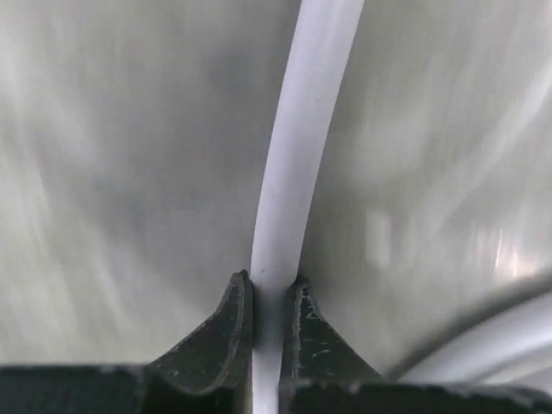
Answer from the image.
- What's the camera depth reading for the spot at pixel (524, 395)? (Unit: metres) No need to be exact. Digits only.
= 0.03
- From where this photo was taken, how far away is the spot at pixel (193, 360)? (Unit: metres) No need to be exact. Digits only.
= 0.08
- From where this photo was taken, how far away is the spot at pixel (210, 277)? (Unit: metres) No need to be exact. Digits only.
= 0.16
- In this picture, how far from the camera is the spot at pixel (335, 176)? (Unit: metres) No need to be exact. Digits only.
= 0.14
